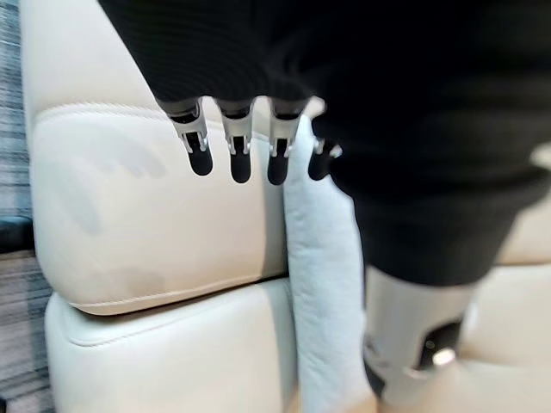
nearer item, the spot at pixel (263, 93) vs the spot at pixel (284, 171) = spot at pixel (263, 93)
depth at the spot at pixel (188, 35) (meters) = 0.060
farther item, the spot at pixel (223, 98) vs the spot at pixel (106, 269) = spot at pixel (106, 269)
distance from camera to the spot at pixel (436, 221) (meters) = 0.052
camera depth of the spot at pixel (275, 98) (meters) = 0.090
